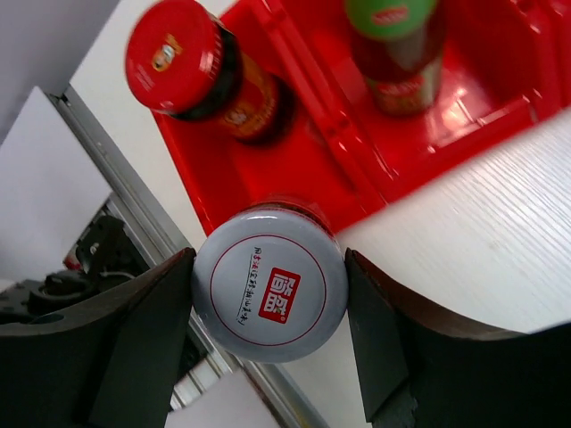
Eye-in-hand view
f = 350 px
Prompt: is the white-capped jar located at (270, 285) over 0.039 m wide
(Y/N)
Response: Y

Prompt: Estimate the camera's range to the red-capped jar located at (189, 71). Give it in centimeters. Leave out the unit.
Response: 19.1

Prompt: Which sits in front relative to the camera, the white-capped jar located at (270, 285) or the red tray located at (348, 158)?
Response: white-capped jar

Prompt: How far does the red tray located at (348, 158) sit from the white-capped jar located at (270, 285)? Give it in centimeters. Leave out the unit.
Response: 12.2

